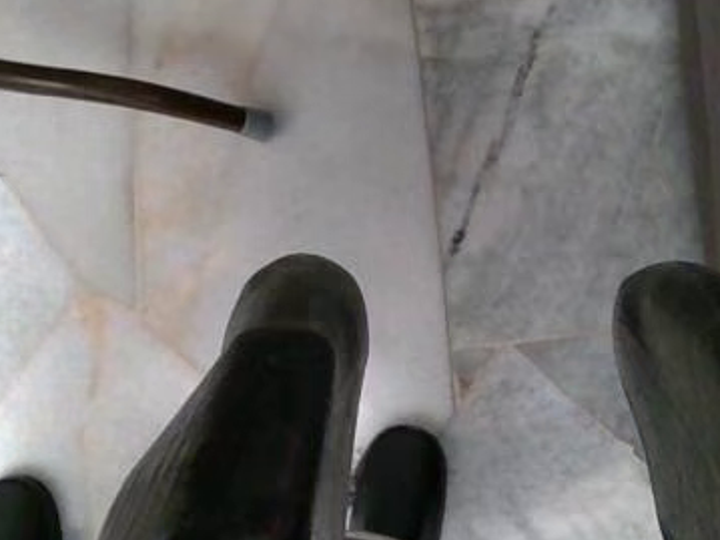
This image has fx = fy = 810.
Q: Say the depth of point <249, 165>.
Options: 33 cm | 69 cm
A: 69 cm
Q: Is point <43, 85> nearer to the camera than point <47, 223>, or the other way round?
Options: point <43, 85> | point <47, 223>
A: point <43, 85>
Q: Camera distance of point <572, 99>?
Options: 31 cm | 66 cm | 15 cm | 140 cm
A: 66 cm
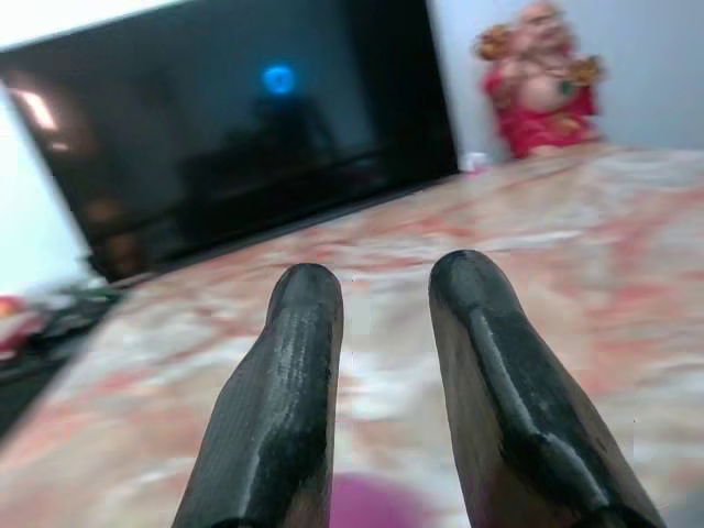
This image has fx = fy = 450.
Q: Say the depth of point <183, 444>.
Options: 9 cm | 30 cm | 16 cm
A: 30 cm
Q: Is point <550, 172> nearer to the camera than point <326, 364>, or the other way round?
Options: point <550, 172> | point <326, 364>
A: point <326, 364>
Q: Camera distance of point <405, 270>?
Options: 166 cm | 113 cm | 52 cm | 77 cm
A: 52 cm
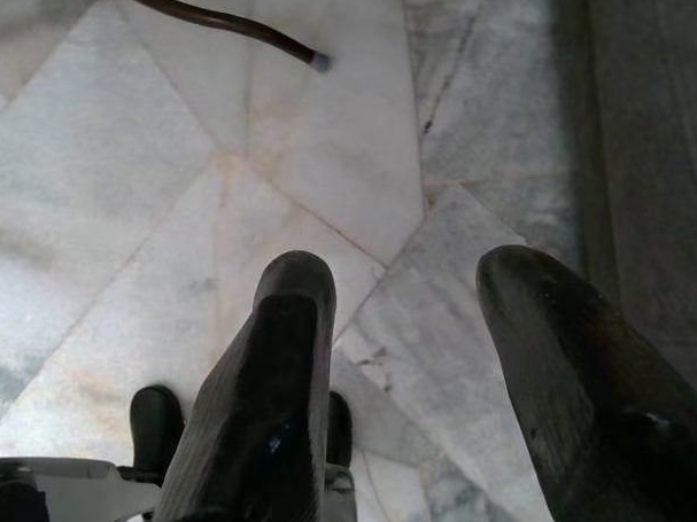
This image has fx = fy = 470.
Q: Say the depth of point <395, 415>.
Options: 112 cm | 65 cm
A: 65 cm
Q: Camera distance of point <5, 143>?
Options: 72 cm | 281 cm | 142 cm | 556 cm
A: 72 cm
